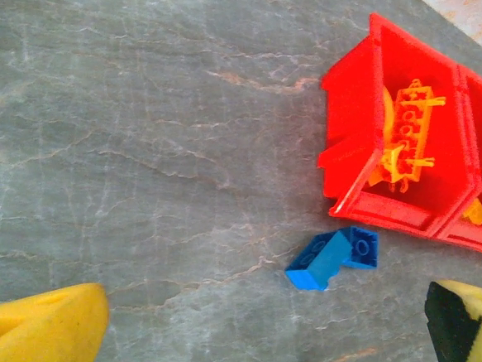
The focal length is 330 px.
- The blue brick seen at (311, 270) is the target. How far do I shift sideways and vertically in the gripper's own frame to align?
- 35 millimeters right, 95 millimeters down.
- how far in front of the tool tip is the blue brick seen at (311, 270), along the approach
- 119 millimeters.
